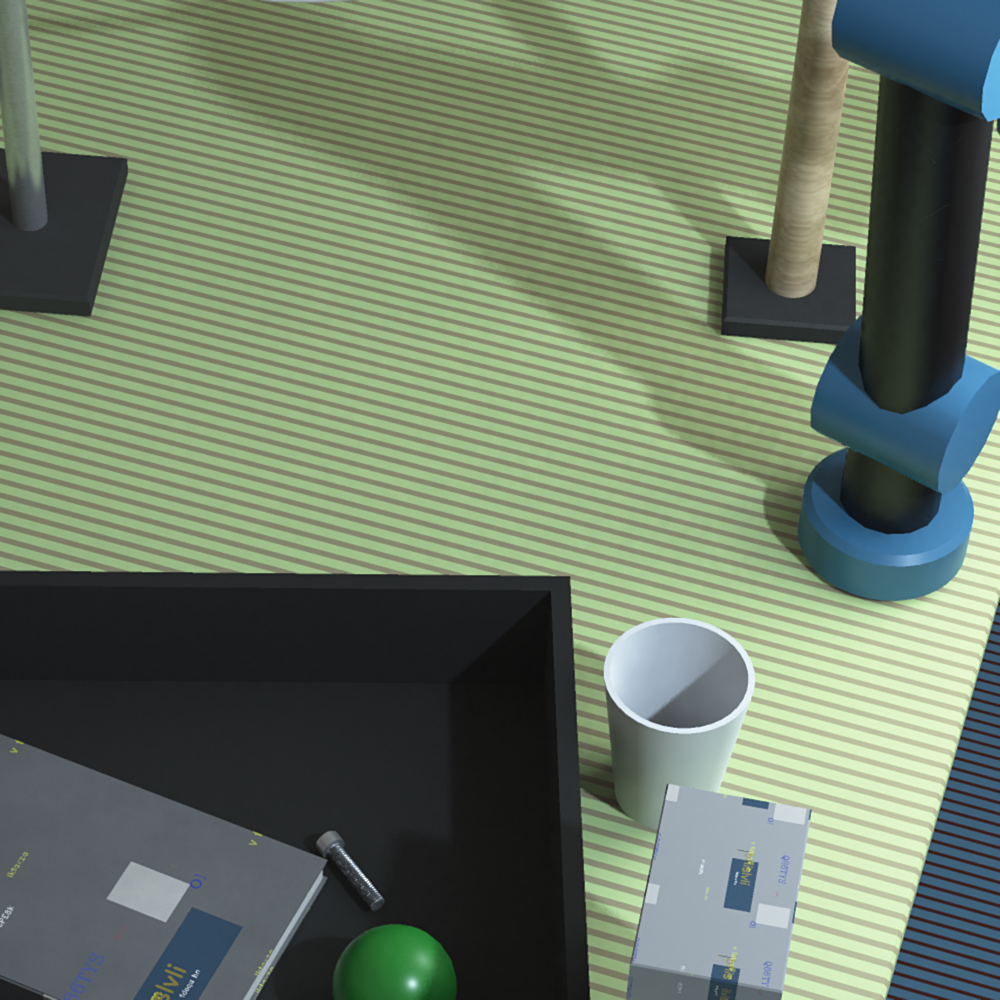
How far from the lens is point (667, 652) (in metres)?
1.437

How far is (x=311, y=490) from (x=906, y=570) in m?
0.324

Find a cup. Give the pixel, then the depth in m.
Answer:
[673,694], 1.455 m

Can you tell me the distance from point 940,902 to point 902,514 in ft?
2.442

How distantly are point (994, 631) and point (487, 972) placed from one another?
1.098m

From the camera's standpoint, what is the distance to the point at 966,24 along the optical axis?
1254 mm

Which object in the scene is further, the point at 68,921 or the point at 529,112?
the point at 529,112

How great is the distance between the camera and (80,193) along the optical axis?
174.1 cm

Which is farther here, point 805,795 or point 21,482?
point 21,482

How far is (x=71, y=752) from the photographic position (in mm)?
1466

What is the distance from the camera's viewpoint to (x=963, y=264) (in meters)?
1.394

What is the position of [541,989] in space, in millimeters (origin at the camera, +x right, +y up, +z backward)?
(19, -229, -1378)

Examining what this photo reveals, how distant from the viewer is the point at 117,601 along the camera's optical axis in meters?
1.455

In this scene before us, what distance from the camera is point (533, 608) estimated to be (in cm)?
146.5

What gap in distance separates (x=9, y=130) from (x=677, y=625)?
511 mm

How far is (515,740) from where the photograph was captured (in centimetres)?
148.1

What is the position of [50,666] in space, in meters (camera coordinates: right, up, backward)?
(-0.228, -0.084, -1.490)

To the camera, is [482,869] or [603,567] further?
[603,567]
